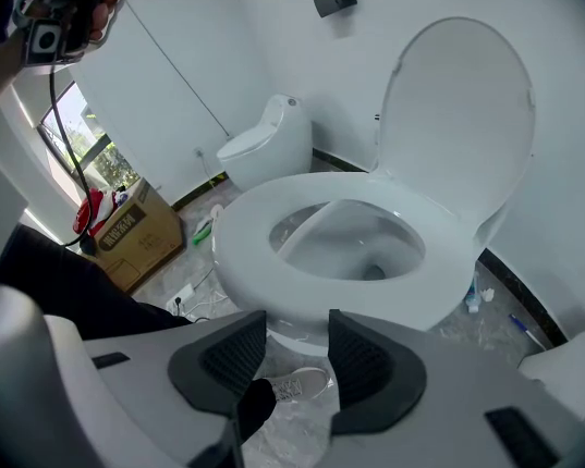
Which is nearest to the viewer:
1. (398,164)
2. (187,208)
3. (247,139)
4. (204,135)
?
(398,164)

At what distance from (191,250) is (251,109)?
133.6 cm

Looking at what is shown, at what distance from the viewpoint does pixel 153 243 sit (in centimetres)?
94.3

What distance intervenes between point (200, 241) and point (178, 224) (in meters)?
0.346

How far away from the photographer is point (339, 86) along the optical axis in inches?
27.38

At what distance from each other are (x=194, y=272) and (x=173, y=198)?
1017 mm

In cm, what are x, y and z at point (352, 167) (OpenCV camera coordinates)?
(41.3, -46.3, 104.0)

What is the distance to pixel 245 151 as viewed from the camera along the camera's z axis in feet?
2.809

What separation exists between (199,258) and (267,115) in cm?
108.1

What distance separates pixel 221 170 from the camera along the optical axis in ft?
5.061

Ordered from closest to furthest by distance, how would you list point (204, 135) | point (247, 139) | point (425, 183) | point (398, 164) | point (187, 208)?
1. point (425, 183)
2. point (398, 164)
3. point (247, 139)
4. point (204, 135)
5. point (187, 208)

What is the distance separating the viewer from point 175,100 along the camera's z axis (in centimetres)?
96.7

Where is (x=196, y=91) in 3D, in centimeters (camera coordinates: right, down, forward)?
(-81.5, -118.5, 99.5)

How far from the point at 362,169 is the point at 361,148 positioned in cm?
14.1

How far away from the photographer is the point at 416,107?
0.252 meters

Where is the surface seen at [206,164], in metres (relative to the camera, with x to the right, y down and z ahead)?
(-0.856, -0.681, 1.447)

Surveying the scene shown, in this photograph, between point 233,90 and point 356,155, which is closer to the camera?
point 356,155

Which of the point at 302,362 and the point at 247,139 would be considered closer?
the point at 302,362

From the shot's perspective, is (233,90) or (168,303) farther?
(233,90)

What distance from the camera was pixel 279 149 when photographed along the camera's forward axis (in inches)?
35.42

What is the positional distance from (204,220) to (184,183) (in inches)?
26.08

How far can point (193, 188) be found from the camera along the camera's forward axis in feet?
5.016

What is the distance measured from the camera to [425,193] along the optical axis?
33.2 centimetres
